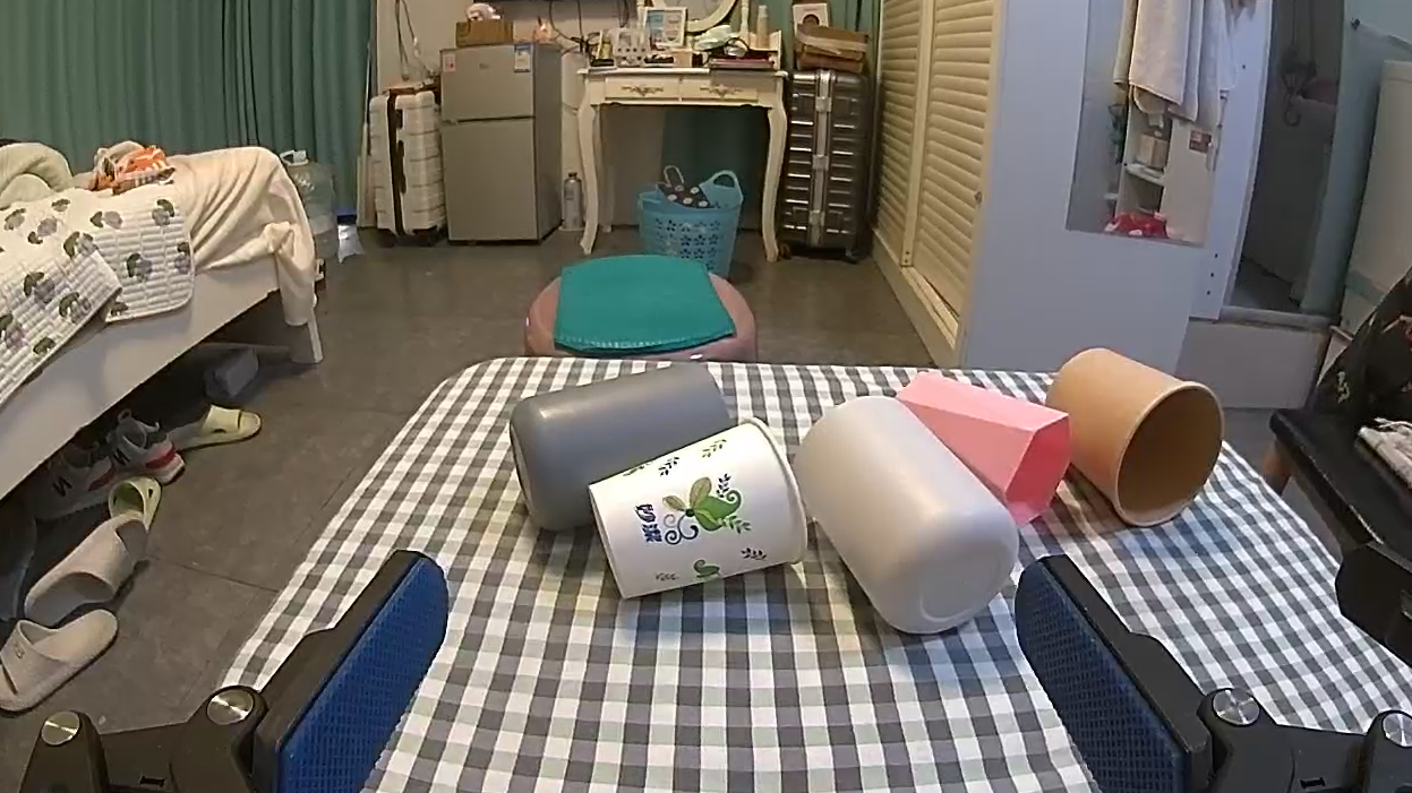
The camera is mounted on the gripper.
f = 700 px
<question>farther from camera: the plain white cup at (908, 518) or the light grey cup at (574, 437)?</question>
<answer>The light grey cup.</answer>
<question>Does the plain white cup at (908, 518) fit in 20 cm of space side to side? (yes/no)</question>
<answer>Yes.</answer>
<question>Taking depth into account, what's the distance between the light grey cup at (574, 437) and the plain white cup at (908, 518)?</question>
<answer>15.2 cm.</answer>
